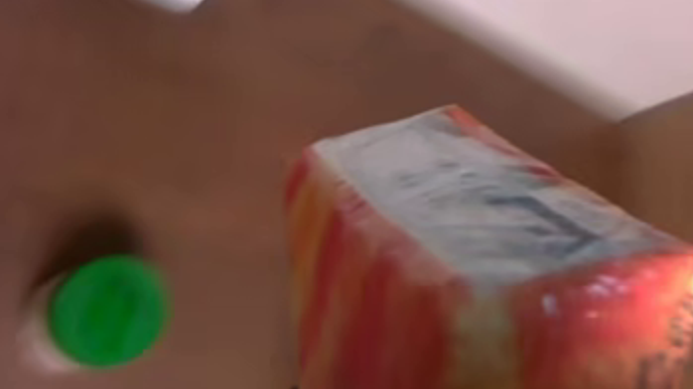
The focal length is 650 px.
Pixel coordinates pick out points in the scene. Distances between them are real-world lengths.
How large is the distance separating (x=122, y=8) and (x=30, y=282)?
23.0cm

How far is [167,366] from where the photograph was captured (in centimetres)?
53.4

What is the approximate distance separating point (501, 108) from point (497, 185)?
0.79m

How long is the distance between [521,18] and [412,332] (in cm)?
81.6

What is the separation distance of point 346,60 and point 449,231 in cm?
64.9

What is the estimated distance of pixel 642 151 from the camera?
991mm

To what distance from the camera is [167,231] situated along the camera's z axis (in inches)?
21.84

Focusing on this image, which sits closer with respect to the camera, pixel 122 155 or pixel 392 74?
pixel 122 155

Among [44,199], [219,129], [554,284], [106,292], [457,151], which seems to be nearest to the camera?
[554,284]

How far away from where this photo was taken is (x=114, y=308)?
0.44 meters

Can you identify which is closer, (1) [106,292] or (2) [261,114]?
(1) [106,292]

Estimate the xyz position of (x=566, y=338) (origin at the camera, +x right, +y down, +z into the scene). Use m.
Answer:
(0.021, 0.014, 0.059)

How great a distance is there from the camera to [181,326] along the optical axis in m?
0.55

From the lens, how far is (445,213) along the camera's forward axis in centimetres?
7.1

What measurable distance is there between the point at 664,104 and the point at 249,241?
0.72 m

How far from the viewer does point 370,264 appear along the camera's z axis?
6.9 centimetres

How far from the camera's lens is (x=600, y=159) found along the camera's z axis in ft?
3.14

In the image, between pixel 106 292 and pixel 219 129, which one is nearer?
pixel 106 292

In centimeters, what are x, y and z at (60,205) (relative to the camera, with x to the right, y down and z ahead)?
(-20.3, 0.6, 51.4)

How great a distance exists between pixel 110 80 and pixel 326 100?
0.21 m

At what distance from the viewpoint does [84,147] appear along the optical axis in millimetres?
531

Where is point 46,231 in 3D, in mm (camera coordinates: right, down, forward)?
(-208, 24, 506)

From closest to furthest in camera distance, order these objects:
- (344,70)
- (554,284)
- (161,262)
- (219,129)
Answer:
(554,284) < (161,262) < (219,129) < (344,70)
